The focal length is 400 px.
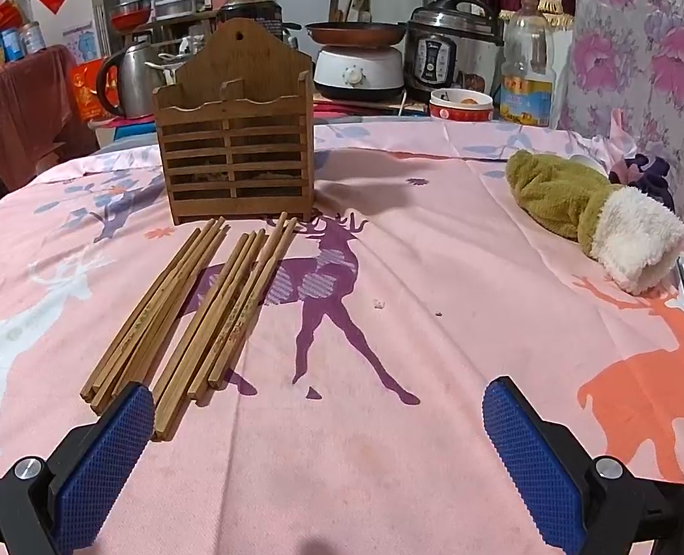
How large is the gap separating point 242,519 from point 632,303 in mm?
293

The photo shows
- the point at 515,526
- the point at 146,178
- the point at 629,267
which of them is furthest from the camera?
the point at 146,178

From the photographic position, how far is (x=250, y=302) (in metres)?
0.261

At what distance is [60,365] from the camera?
20.7 centimetres

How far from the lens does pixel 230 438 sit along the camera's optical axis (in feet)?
0.580

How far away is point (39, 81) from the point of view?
54.40 inches

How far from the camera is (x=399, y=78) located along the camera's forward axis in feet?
2.919

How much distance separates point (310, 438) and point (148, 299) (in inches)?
6.37

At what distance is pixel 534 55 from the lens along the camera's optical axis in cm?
60.9

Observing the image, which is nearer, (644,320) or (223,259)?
(644,320)

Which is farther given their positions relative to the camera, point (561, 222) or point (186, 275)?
point (561, 222)

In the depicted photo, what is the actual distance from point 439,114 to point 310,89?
1.303 ft

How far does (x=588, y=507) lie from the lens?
2.28 inches

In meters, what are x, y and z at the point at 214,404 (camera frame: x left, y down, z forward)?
(0.065, 0.067, 0.194)

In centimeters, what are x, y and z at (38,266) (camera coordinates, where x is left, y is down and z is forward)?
(29.0, -0.9, 30.4)

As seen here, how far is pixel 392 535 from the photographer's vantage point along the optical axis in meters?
0.136

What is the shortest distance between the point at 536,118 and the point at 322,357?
0.662 metres

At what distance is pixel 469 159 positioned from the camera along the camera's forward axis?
1.691ft

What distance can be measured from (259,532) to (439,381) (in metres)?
0.119

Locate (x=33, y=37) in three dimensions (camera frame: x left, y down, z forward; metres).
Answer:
(1.553, -1.226, 1.305)

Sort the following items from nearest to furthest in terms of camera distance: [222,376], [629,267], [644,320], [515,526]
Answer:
[515,526] < [222,376] < [644,320] < [629,267]

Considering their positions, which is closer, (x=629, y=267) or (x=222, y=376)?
(x=222, y=376)

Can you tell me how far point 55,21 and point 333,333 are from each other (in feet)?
8.980
